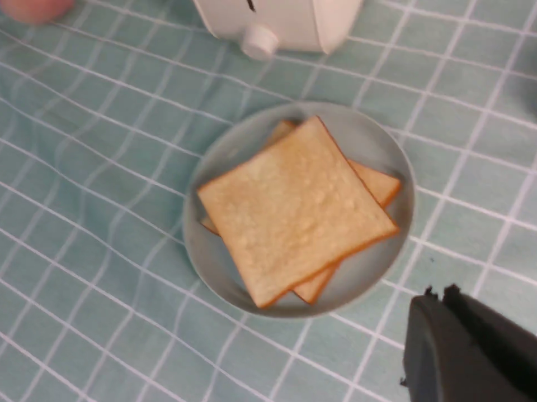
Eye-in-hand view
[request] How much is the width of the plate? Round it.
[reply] The plate: about 19 centimeters.
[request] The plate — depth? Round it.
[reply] About 42 centimeters.
